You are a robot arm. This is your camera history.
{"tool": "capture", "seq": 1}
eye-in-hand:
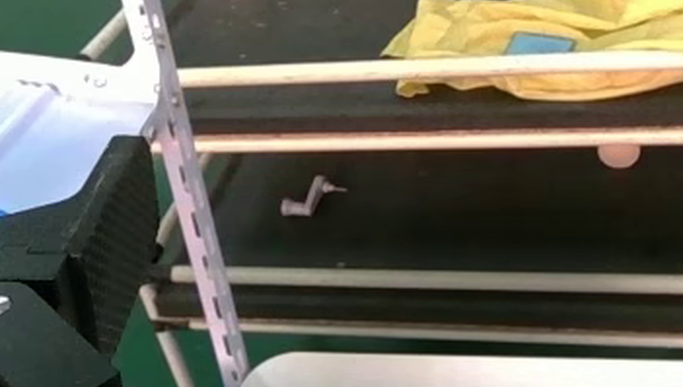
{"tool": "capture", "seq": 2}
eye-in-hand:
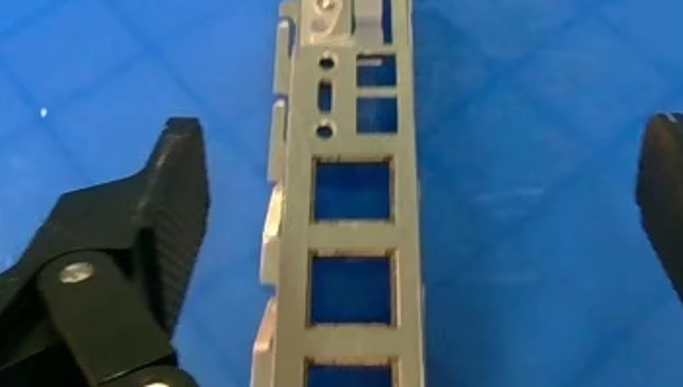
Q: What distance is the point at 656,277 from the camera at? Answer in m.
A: 0.18 m.
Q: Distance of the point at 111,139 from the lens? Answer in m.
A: 0.20 m.
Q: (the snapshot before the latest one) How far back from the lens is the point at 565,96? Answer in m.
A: 1.14 m.
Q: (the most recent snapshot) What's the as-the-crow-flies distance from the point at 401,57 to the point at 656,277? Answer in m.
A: 0.07 m.
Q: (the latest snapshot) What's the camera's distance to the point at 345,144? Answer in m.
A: 0.17 m.
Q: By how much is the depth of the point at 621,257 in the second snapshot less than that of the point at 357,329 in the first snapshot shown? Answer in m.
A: 1.26 m.
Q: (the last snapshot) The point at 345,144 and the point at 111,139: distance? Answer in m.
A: 0.07 m.
